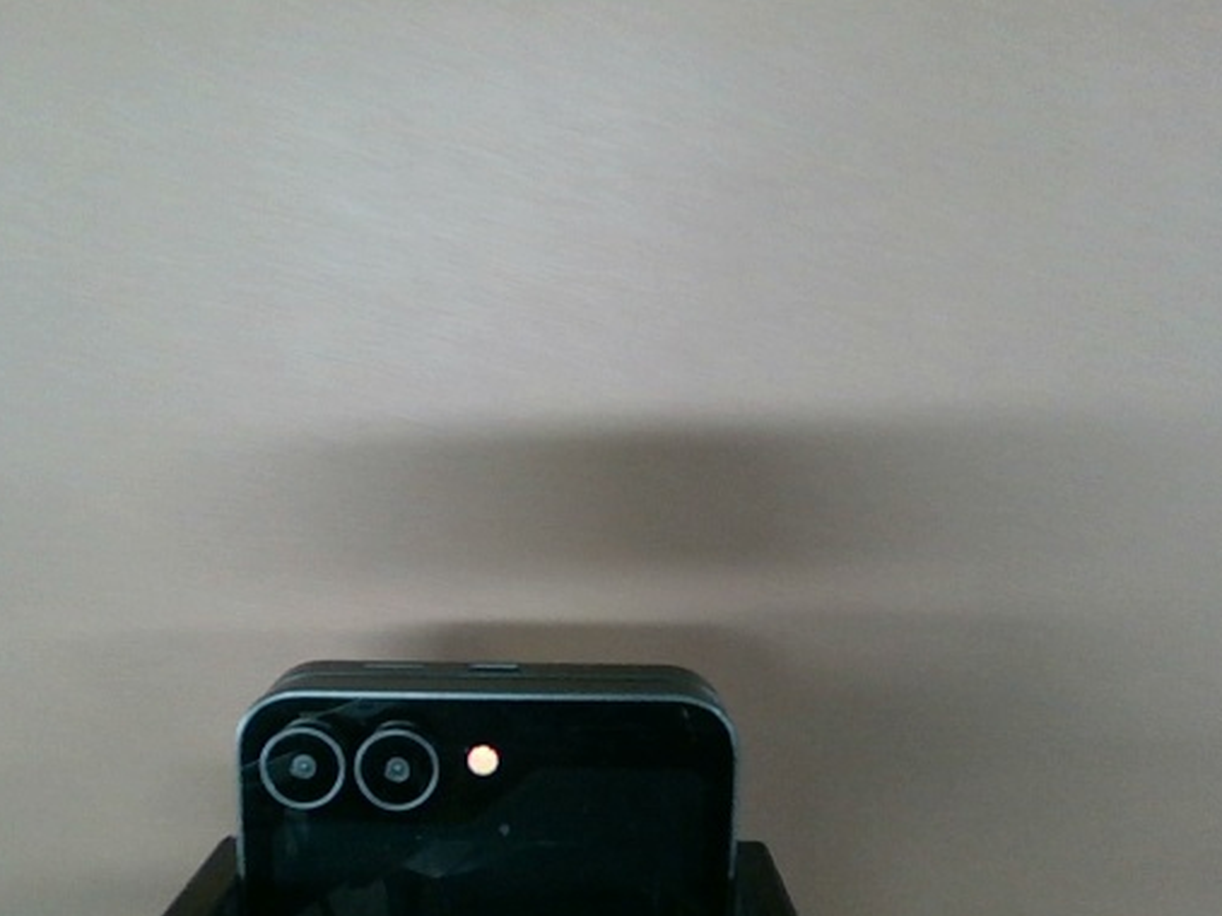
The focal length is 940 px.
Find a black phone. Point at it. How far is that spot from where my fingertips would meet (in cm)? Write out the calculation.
Where the fingertips would meet: pixel (493, 877), depth ~ 16.4 cm
Black phone: pixel (488, 849), depth ~ 13.4 cm
Ahead = object depth - fingertip depth = 13.4 - 16.4 = -3.0 cm
Right of the fingertips ~ 0.1 cm
Down from the fingertips ~ -1.5 cm
Total distance = sqrt(ahead**2 + right**2 + down**2) = sqrt((-3.0)**2 + 0.1**2 + (-1.5)**2) = 3.4 cm
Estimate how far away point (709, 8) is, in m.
0.176
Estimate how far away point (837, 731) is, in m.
0.202
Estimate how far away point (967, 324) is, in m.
0.185
